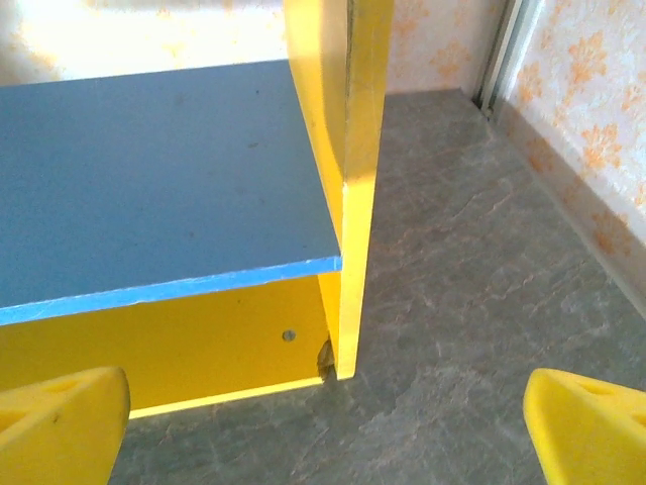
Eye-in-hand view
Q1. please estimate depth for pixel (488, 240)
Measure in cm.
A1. 37.1 cm.

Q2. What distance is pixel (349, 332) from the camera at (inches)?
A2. 9.2 in.

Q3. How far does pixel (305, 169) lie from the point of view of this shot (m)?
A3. 0.218 m.

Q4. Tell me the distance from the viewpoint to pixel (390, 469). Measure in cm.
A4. 24.7 cm.

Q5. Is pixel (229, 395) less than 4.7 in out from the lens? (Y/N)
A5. N.

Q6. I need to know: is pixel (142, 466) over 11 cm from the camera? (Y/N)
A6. Y.

